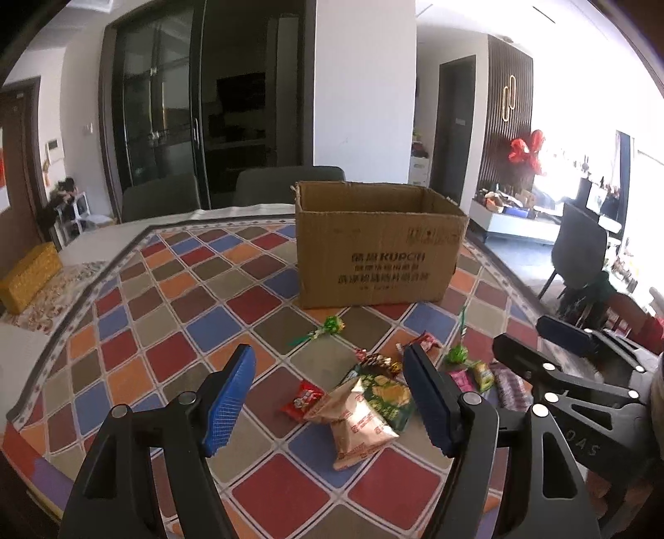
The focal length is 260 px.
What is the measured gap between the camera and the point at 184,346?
0.301 m

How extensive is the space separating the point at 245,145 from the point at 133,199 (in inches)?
101.04

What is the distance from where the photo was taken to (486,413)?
6.4cm

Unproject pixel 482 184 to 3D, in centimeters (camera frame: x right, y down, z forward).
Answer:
(160.1, -102.6, 218.9)

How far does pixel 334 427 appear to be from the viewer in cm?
20.0

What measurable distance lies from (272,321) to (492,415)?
318 millimetres

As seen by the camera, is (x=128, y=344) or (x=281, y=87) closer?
(x=128, y=344)

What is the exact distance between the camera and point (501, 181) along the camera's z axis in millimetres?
2136

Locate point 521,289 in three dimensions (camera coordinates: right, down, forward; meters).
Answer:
(0.397, 0.015, 0.417)

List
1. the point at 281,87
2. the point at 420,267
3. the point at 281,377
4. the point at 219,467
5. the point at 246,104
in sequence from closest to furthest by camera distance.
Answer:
1. the point at 219,467
2. the point at 281,377
3. the point at 420,267
4. the point at 281,87
5. the point at 246,104

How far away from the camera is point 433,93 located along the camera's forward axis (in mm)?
2640

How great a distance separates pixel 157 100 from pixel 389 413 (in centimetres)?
201.5

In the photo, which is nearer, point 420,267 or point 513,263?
point 420,267

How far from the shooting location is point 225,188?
10.358ft

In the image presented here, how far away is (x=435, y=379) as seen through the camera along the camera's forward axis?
0.086 meters

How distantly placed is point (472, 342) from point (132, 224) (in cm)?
103.0

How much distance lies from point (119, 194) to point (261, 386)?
2.029m

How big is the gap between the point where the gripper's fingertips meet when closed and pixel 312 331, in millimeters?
210

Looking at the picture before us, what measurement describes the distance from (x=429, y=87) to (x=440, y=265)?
12.748 ft

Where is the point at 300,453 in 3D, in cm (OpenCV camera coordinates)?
(-2.7, 16.3, 20.1)

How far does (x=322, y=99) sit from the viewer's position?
115.6 centimetres

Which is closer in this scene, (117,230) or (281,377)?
(281,377)

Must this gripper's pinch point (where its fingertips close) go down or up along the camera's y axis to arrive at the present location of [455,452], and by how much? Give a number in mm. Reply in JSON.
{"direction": "down", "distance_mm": 18}

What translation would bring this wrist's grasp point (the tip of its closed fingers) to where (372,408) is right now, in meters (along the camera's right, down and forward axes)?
(0.040, 0.083, 0.085)

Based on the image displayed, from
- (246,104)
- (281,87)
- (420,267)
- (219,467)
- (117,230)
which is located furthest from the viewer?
(246,104)

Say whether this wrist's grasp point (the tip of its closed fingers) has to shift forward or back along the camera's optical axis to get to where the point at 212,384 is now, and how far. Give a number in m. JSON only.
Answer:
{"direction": "back", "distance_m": 0.052}

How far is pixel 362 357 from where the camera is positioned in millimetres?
284
